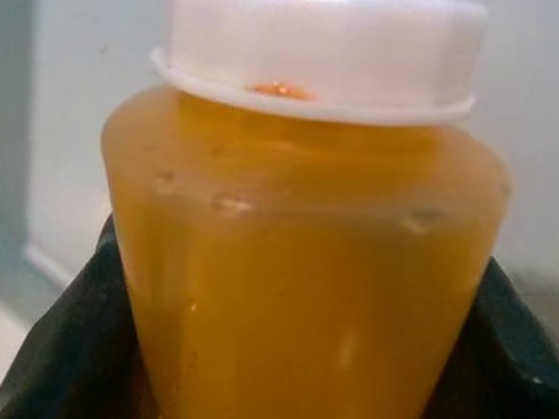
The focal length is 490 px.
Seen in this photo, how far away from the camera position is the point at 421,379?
66 mm

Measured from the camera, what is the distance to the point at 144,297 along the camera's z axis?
60 millimetres

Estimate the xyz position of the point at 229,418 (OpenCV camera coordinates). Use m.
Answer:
(-0.006, 0.025, 0.060)

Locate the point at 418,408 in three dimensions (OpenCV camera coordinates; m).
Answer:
(0.018, 0.027, 0.068)

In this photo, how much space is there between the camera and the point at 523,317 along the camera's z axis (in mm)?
66

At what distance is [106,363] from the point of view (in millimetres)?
56

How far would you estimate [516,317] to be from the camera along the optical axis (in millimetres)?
65

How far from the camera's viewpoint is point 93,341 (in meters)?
0.057

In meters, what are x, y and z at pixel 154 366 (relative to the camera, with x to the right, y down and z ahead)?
(-0.016, 0.020, 0.062)

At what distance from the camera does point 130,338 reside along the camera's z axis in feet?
0.199

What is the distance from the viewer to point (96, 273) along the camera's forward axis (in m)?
0.064

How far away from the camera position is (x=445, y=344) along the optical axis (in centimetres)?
6.6
